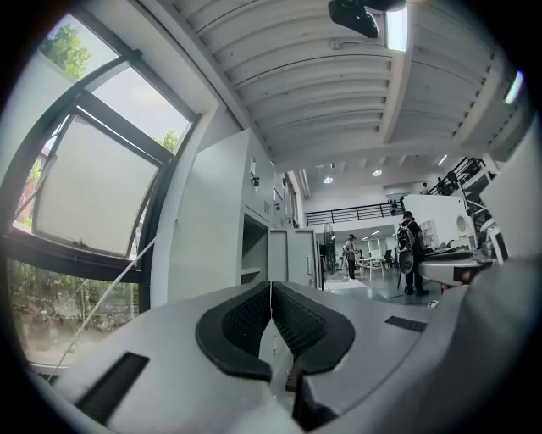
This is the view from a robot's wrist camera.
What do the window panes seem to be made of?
Glass
What's the depth of the spot located at (351, 214) in this frame?
5.91 m.
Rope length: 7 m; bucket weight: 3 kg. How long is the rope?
7 m
Tell me how far it is between the spot at pixel (338, 126) and the spot at pixel (241, 204).
1.94 m.
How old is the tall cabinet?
The photo doesn't show how old the cabinet is, so I can't tell.
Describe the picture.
A wide-angle view past a gripper with dark ridged fingers shows a bright room with an open window on the left, a tall pale cabinet, a ribbed white ceiling and people standing in the background.
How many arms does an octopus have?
Eight
